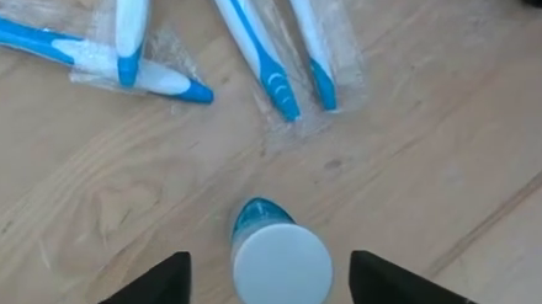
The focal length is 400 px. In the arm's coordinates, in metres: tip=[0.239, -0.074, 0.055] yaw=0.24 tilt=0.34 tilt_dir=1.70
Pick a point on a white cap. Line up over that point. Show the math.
White cap: at (281, 257)
Spot straight below the gripper: (268, 264)
Error right in the image ≈ 0.002 m
Error up in the image ≈ 0.004 m
Image right, in the arm's axes = (cos(yaw), sin(yaw)) = (cos(0.24), sin(0.24)) = (0.971, 0.238)
Image up, in the arm's axes = (-sin(yaw), cos(yaw)) = (-0.238, 0.971)
Move = error right * image right + error up * image up = 0.002 * (0.971, 0.238) + 0.004 * (-0.238, 0.971) = (0.001, 0.004) m
New position = tip + move = (0.239, -0.074) + (0.001, 0.004) = (0.240, -0.070) m
Length of the move = sqrt(0.001^2 + 0.004^2) = 0.004 m
Already lined up (within 0.02 m)? 0.004 < 0.02, so yes
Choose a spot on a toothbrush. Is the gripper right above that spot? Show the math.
Toothbrush: at (243, 20)
Spot straight below the gripper: (268, 264)
Error right in the image ≈ -0.002 m
Error up in the image ≈ 0.095 m
Image right, in the arm's axes = (cos(yaw), sin(yaw)) = (cos(0.24), sin(0.24)) = (0.971, 0.238)
Image up, in the arm's axes = (-sin(yaw), cos(yaw)) = (-0.238, 0.971)
Move = error right * image right + error up * image up = -0.002 * (0.971, 0.238) + 0.095 * (-0.238, 0.971) = (-0.025, 0.092) m
New position = tip + move = (0.239, -0.074) + (-0.025, 0.092) = (0.214, 0.018) m
Length of the move = sqrt((-0.025)^2 + 0.092^2) = 0.095 m
Lined up (within 0.02 m)? 0.095 >= 0.02, so no
